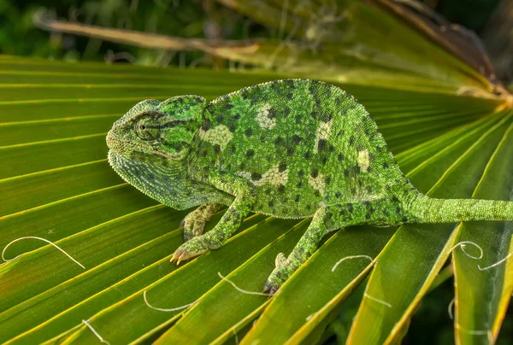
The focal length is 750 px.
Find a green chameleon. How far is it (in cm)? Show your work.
Location: (274, 165)
Endpoints: (107, 141), (510, 206)
Size in the image = √((510 - 107)² + (206 - 141)²) = 408 px
Real size ≈ 16.0 cm
Depth = focal length × real size / size in the image = 750 × 16.0 / 408 = 29.4 cm
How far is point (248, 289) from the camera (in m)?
0.246
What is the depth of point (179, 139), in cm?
29.0
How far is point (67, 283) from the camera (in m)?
0.248
